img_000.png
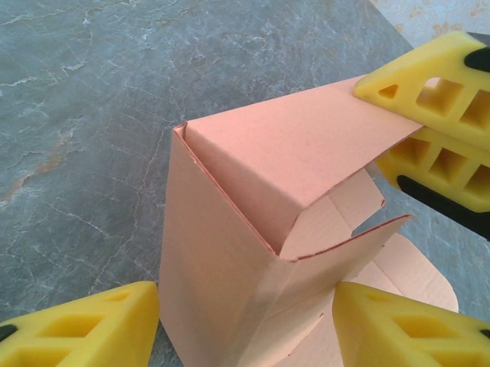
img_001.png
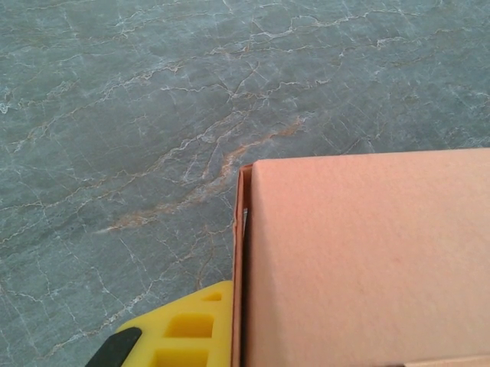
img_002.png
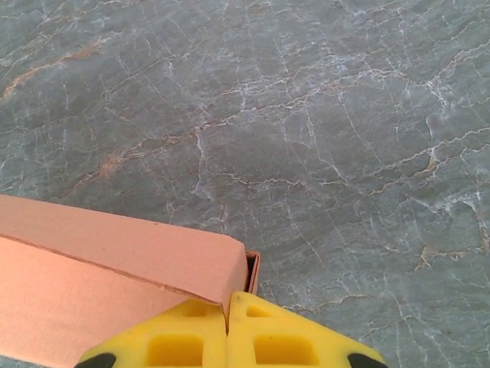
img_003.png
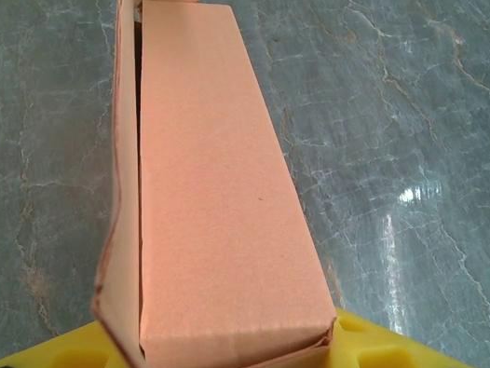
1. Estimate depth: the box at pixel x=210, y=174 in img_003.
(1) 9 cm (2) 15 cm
1
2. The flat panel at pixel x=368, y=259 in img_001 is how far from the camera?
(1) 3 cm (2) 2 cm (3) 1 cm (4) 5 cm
4
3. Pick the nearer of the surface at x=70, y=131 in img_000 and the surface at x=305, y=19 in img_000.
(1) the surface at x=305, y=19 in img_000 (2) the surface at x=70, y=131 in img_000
2
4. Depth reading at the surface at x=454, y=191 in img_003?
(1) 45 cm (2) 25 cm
2
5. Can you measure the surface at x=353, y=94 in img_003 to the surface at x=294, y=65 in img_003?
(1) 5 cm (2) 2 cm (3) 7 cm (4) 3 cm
1
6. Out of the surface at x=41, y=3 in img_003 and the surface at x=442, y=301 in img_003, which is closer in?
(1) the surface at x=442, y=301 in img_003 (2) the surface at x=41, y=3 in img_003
1
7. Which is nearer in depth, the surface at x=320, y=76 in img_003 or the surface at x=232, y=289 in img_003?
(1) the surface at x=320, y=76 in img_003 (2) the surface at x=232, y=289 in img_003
2
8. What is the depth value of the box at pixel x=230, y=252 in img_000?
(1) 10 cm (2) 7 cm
2
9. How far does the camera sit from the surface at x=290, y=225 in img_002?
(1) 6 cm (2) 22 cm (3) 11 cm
2
